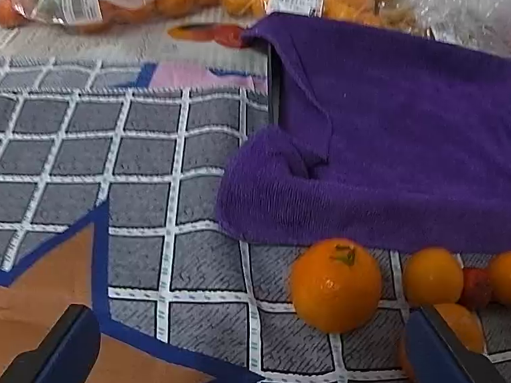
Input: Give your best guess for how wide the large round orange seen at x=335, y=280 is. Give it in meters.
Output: 0.041 m, roughly.
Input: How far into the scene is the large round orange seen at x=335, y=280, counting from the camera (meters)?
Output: That's 0.171 m.
